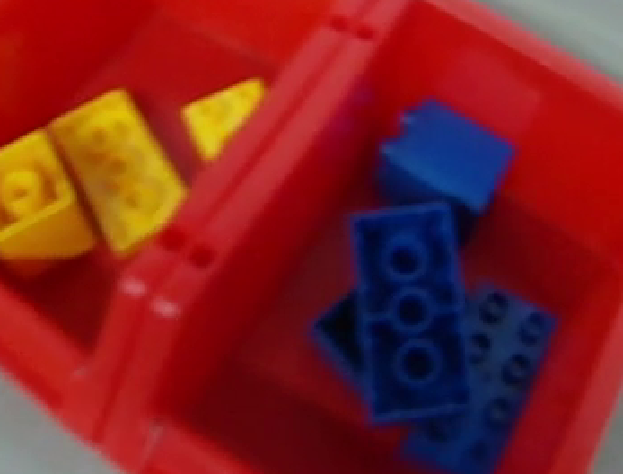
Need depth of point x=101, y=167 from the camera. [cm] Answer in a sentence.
The distance from the camera to point x=101, y=167 is 28 centimetres.

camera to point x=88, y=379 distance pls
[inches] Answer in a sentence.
Point x=88, y=379 sits 8 inches from the camera.

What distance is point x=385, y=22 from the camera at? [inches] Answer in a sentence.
The distance between the lens and point x=385, y=22 is 9 inches.

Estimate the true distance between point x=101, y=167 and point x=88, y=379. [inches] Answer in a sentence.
The actual distance between point x=101, y=167 and point x=88, y=379 is close to 4 inches.

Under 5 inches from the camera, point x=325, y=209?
no

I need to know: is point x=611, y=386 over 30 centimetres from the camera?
no

